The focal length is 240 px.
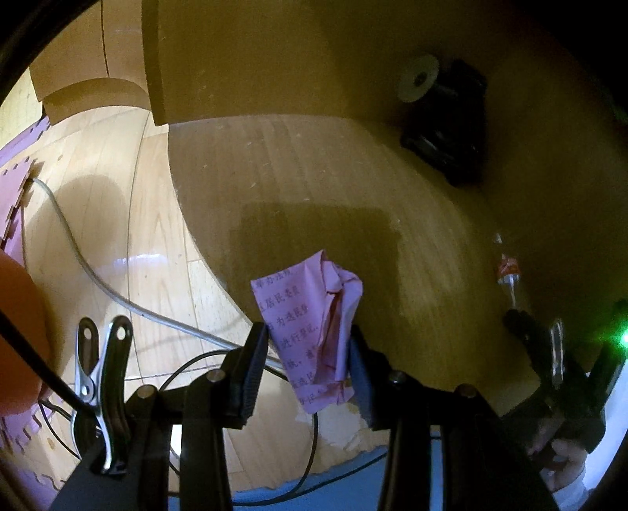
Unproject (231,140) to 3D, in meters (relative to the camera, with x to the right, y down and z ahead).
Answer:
(-0.063, -0.111, 0.181)

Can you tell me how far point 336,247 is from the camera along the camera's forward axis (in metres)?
0.168

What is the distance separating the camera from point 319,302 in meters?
0.109

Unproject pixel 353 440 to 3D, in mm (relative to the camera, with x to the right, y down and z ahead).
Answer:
(58, 203, 227)

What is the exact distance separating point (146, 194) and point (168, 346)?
0.206 meters

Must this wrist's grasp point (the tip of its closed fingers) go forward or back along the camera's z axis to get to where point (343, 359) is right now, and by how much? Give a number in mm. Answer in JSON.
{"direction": "back", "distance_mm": 29}

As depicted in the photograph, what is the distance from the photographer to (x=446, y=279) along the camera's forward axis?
186 millimetres

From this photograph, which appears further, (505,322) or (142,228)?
(142,228)

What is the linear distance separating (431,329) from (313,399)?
10.7 cm

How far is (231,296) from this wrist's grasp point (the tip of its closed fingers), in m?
0.047

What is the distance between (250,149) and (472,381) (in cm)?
28.2

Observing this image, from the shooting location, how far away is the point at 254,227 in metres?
0.157

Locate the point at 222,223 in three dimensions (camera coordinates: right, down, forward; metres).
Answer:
(-0.054, -0.029, 0.152)

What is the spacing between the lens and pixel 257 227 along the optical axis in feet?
0.518

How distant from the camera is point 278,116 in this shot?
20.7 cm

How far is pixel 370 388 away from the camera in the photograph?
71 millimetres

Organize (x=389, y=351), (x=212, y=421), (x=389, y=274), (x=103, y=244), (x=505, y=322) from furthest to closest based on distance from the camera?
(x=103, y=244) → (x=505, y=322) → (x=389, y=274) → (x=389, y=351) → (x=212, y=421)

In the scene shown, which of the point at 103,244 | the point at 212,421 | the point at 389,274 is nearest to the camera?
the point at 212,421

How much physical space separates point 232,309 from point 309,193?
0.149 metres

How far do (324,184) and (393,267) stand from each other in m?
0.086

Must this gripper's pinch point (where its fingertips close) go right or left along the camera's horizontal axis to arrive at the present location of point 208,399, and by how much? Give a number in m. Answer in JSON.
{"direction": "left", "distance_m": 0.029}

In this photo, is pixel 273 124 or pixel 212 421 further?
pixel 273 124

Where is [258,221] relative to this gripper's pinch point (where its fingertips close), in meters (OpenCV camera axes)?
(-0.031, -0.066, 0.029)

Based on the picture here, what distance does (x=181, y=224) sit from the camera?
0.270m

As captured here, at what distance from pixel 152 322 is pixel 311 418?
8.01 inches

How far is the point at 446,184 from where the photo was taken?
243 mm
